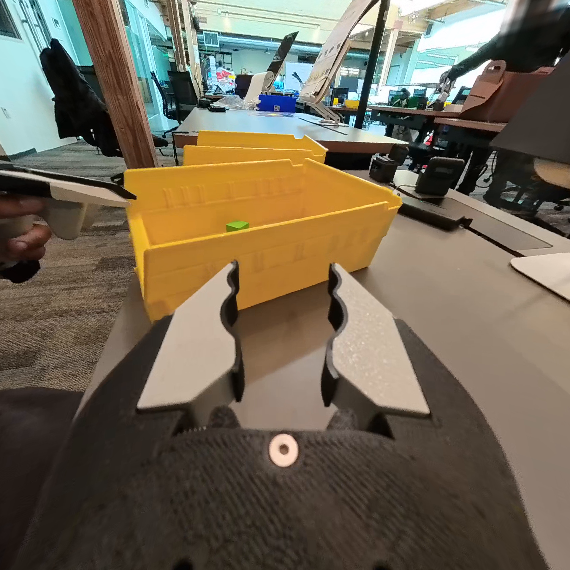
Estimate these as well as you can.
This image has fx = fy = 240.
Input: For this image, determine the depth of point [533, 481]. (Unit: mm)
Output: 159
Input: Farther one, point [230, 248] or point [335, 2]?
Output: point [335, 2]
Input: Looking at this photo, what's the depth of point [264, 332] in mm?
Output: 244
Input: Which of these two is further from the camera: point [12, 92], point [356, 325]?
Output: point [12, 92]
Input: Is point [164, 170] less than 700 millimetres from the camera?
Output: Yes
